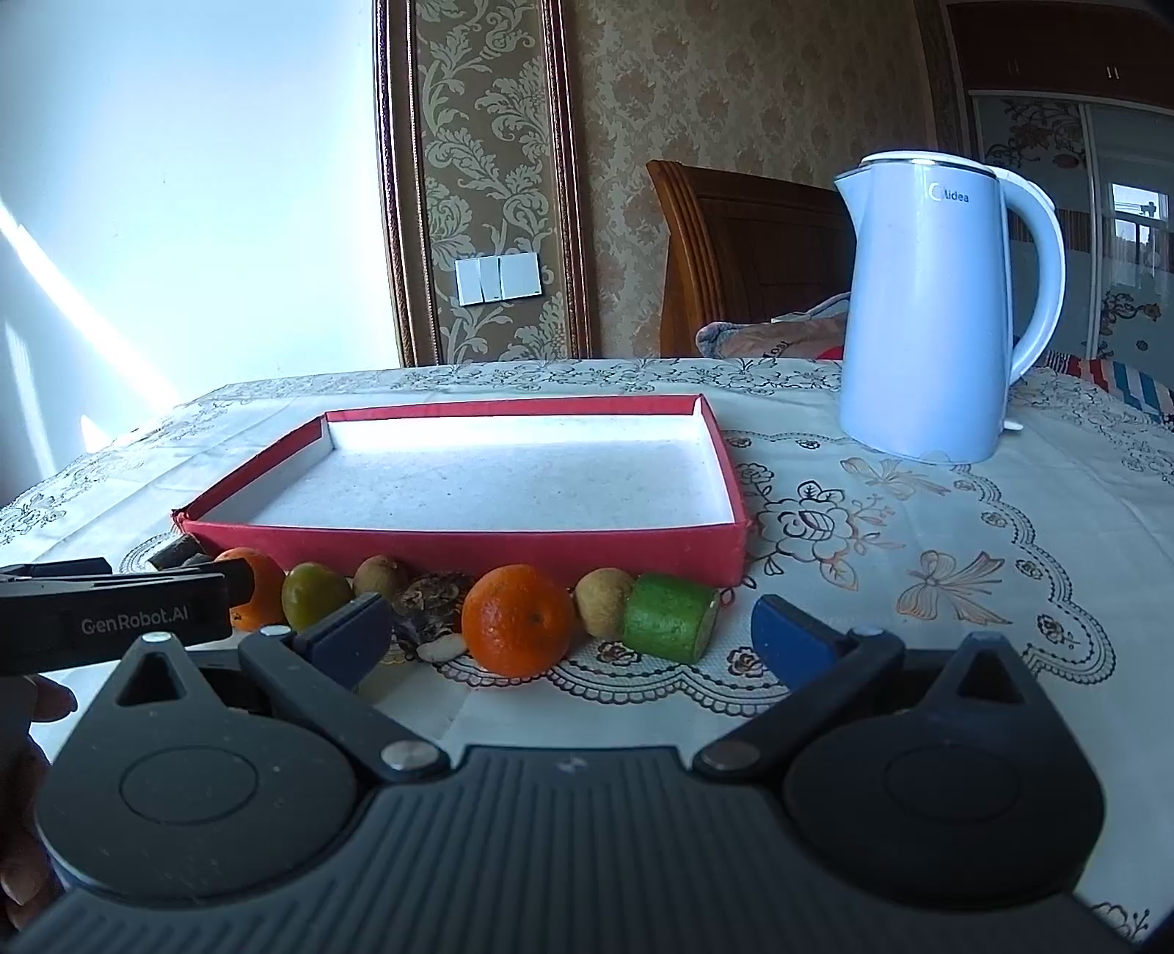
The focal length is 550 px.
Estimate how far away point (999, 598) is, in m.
0.195
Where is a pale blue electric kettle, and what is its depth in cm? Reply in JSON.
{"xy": [931, 362], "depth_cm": 32.7}
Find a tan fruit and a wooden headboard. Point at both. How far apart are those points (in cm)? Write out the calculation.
Tan fruit: at (601, 594), depth ≈ 20.4 cm
Wooden headboard: at (756, 249), depth ≈ 126.1 cm
Gap across the image ≈ 75.6 cm
Depth gap = 126.1 - 20.4 = 105.7 cm
Straight-line distance = √(gap across the image² + depth gap²) = √(75.6² + 105.7²) = 130.0 cm
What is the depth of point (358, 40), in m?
0.735
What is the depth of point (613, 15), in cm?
98.0
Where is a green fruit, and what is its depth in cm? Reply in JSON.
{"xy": [315, 591], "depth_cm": 21.6}
